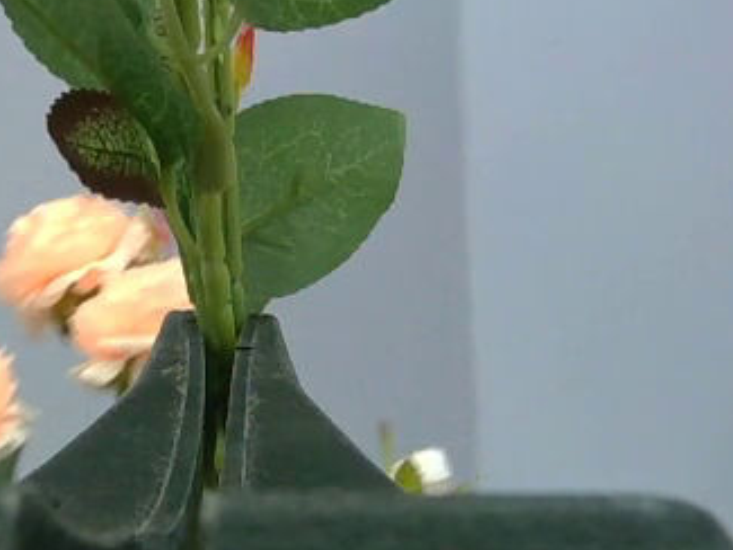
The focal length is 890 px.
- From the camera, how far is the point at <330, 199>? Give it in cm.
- Around 14.4 centimetres
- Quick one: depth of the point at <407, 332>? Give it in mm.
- Around 704 millimetres
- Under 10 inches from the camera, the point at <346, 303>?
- No
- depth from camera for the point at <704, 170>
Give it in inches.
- Around 19.5 inches
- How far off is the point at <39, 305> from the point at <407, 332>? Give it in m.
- Around 0.390 metres
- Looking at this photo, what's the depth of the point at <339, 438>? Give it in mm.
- Around 94 millimetres
